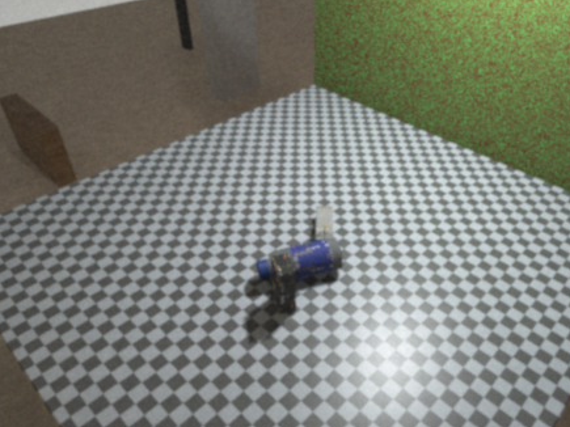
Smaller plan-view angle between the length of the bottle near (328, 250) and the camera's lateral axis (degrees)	16 degrees
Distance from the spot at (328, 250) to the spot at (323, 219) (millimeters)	96 millimetres
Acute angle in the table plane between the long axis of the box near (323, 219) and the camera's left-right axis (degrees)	86 degrees
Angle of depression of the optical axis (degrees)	39 degrees
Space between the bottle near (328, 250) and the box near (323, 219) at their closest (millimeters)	6 millimetres
